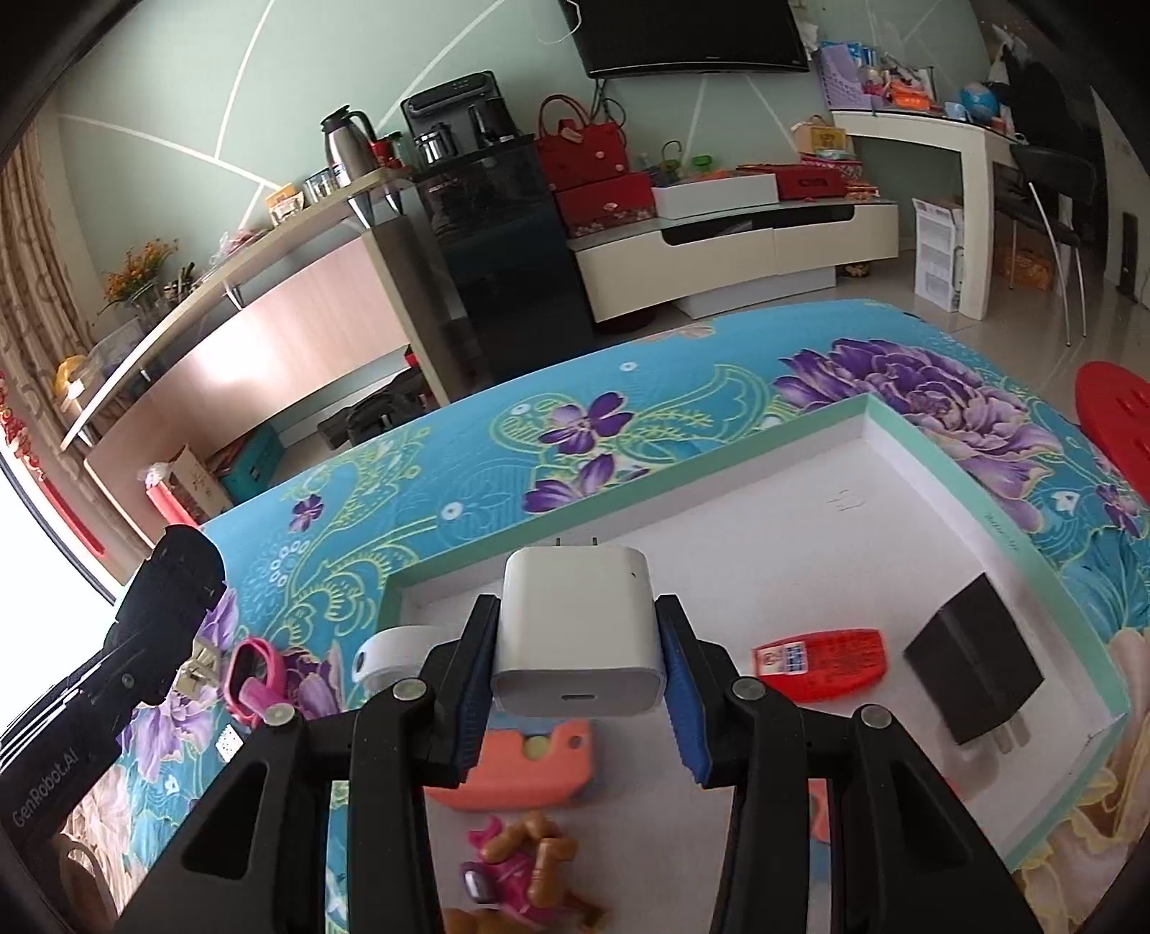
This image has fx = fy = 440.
the white charger @ (575, 633) width (real) (centimetres):
3.8
farther object (the white charger @ (575, 633) | the tray @ (934, 460)):
tray
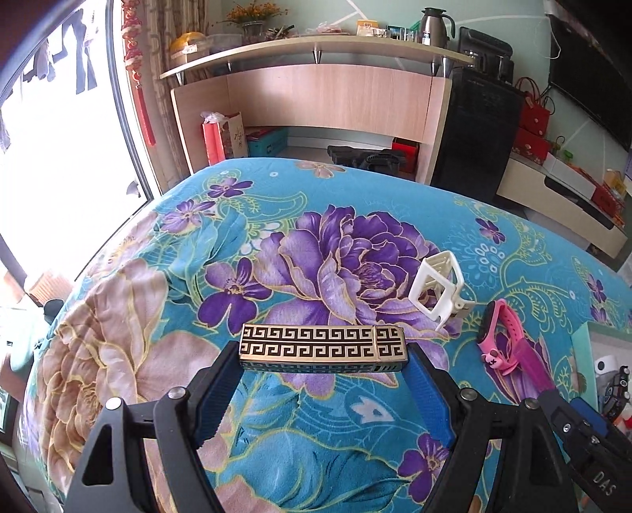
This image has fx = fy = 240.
the gold-and-black patterned bar @ (322, 344) width (real) (centimetres):
2.3
farther object (the gold-and-black patterned bar @ (322, 344) | the watch @ (499, 334)):
watch
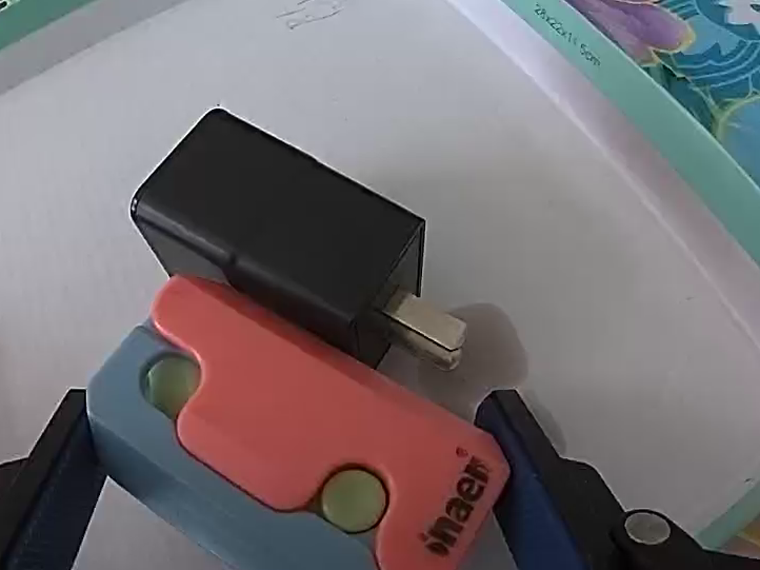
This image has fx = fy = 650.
the black charger plug @ (291, 248) width (real) (centimetres):
2.8
